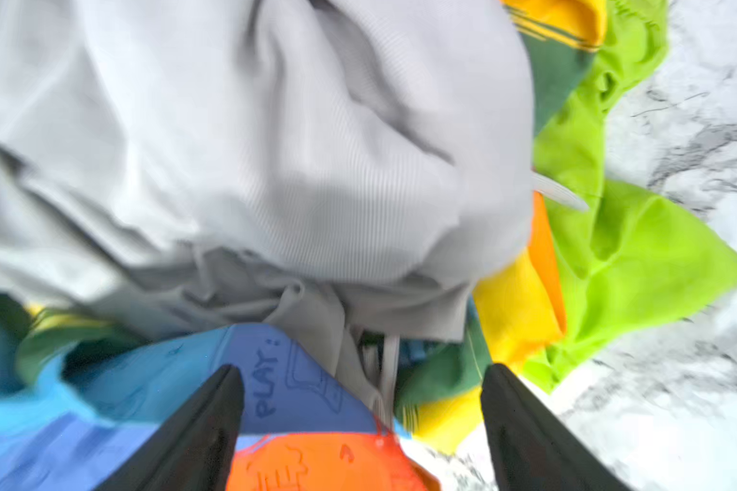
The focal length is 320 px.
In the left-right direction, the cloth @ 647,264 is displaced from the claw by 15.2 cm right.
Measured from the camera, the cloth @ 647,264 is 17.0 cm away.
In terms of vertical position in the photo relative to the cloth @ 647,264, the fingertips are further down.
